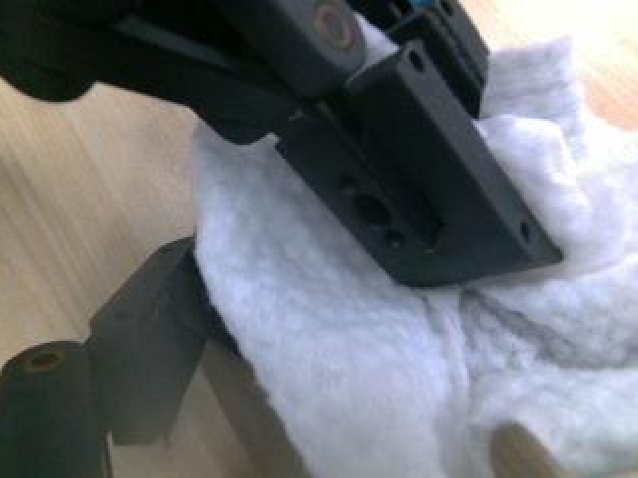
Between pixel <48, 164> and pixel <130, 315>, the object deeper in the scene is pixel <48, 164>.
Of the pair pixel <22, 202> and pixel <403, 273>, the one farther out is pixel <22, 202>.
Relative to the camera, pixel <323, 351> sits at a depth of 58 millimetres.
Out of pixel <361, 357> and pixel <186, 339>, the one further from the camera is pixel <186, 339>.
